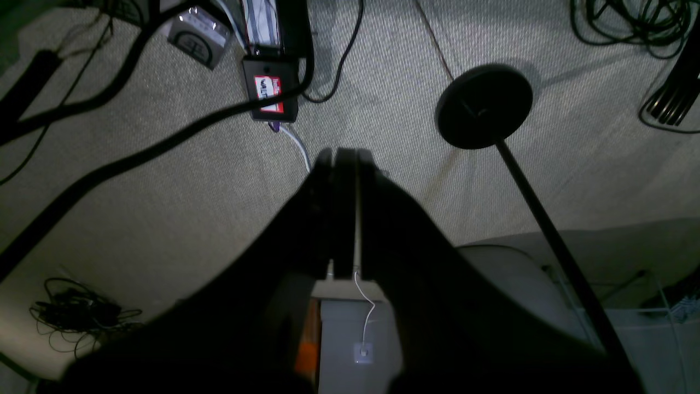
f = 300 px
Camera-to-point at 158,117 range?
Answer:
About 44.2 cm
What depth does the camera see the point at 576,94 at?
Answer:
About 43.3 cm
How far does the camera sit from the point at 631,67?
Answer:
About 40.5 cm
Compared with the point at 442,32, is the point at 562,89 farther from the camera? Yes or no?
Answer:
Yes
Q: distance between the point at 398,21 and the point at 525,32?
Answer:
About 16.1 cm
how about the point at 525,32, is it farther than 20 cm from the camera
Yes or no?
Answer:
Yes
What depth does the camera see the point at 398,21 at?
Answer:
About 35.8 cm
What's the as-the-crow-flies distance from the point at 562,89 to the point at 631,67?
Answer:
About 8.8 cm
